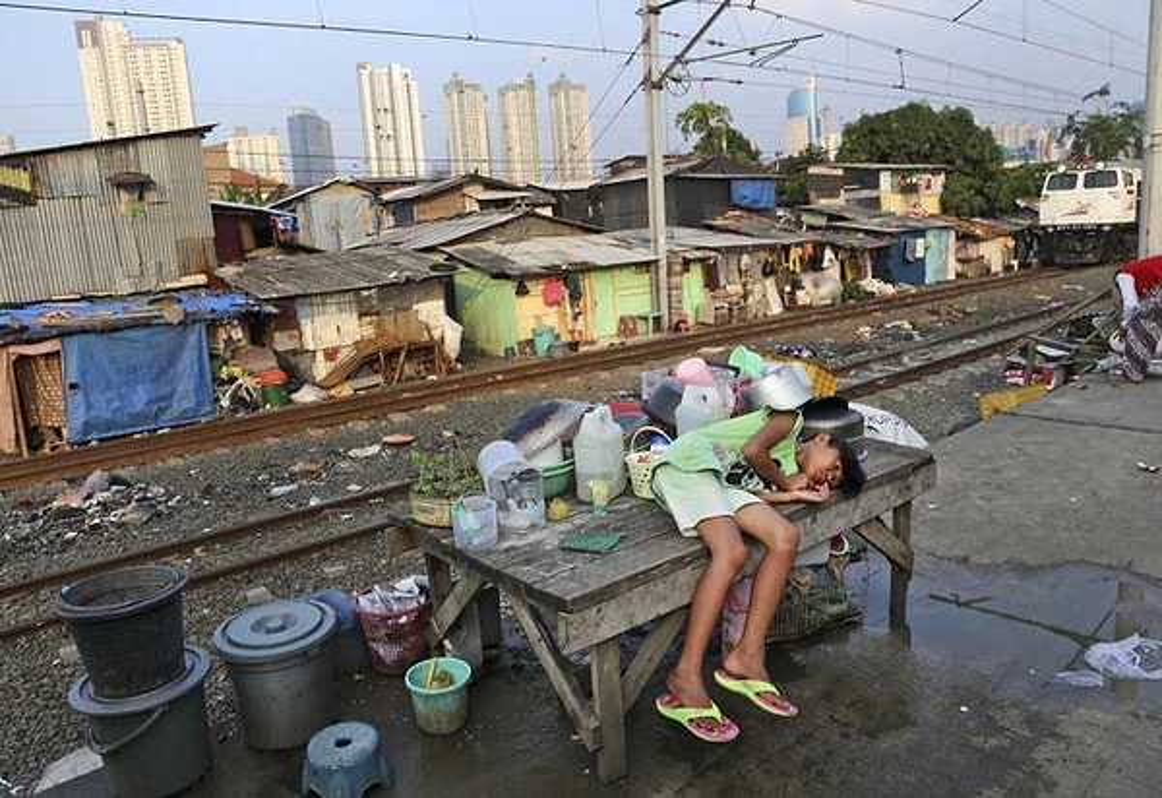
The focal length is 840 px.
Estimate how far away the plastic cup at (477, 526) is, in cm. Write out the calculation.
Endpoints: (474, 495), (474, 550)
Physical size ≈ 25.0 cm
Size in the image = 550 - 495 = 55 px
Distance from the camera = focal length * physical size / size in the image = 840 * 25.0 / 55 = 381.8 cm
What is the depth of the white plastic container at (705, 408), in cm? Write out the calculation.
Endpoints: (674, 411), (730, 411)
Physical size ≈ 30.2 cm
Size in the image = 730 - 674 = 56 px
Distance from the camera = focal length * physical size / size in the image = 840 * 30.2 / 56 = 453.0 cm
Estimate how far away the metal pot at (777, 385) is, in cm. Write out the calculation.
Endpoints: (742, 393), (811, 386)
Physical size ≈ 37.1 cm
Size in the image = sqrt((811 - 742)^2 + (393 - 386)^2) = 69 px
Distance from the camera = focal length * physical size / size in the image = 840 * 37.1 / 69 = 451.7 cm
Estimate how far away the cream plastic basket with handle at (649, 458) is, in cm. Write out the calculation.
Endpoints: (657, 426), (637, 497)
Physical size ≈ 37.4 cm
Size in the image = sqrt((657 - 637)^2 + (497 - 426)^2) = 74 px
Distance from the camera = focal length * physical size / size in the image = 840 * 37.4 / 74 = 424.5 cm
